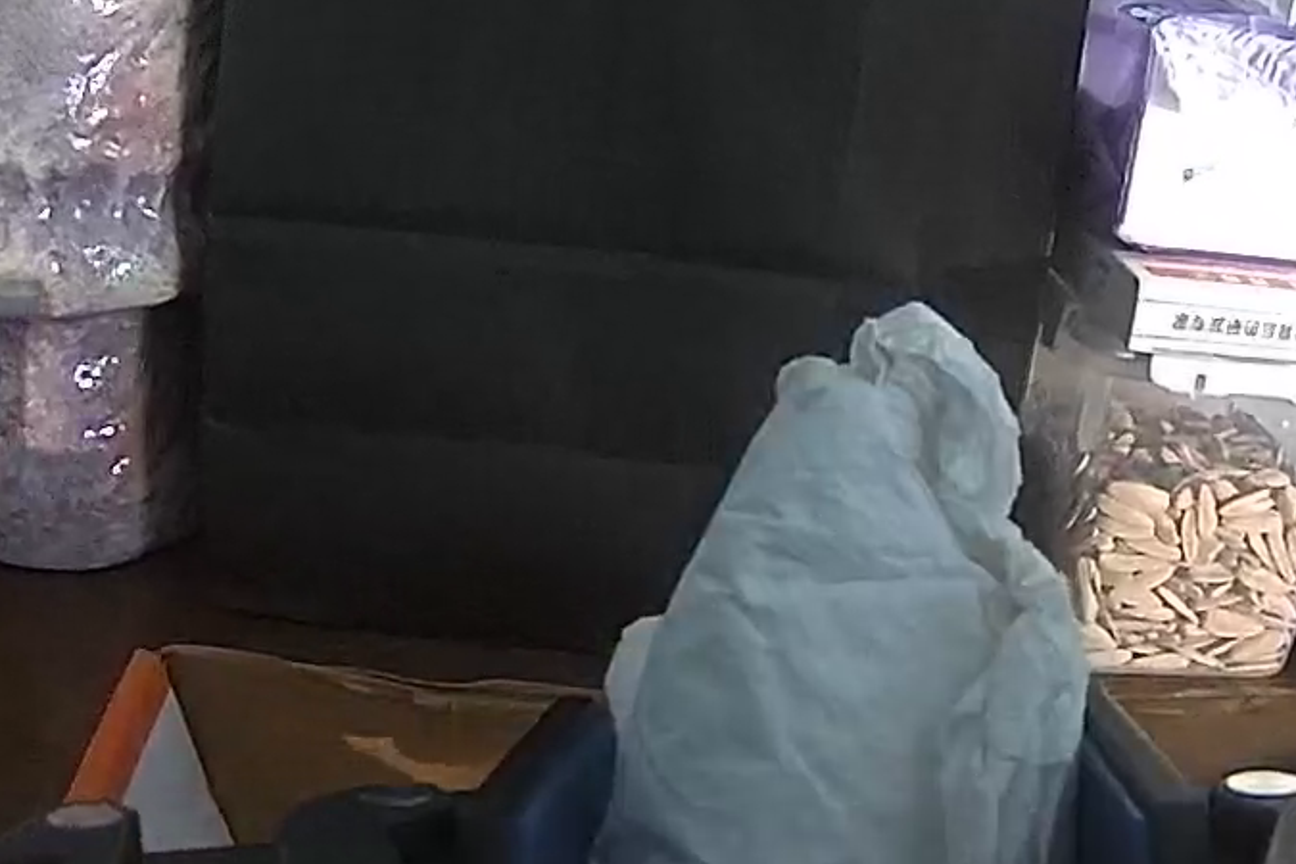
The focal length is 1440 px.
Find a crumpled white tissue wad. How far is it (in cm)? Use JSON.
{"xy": [847, 728], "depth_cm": 12.5}
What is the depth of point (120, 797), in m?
0.24
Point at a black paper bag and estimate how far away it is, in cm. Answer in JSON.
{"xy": [655, 95], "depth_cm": 40.9}
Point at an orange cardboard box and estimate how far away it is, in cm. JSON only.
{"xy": [127, 728], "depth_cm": 25.1}
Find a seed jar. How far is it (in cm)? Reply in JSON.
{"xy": [1199, 517], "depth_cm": 45.6}
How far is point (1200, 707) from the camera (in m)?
0.33
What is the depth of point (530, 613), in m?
0.45
